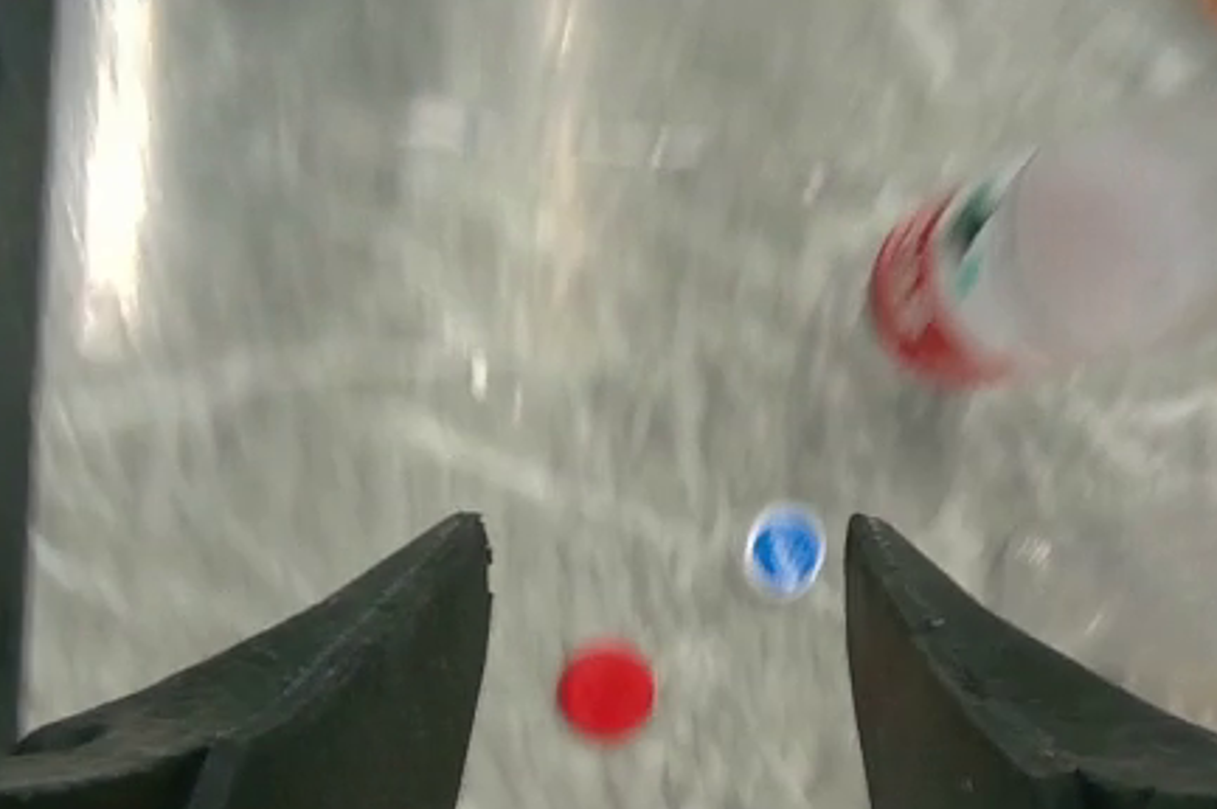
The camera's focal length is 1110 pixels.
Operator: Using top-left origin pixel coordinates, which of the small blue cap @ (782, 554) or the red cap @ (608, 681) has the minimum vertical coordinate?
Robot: The small blue cap.
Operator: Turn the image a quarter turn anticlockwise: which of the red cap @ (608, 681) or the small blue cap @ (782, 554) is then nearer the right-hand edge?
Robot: The red cap.
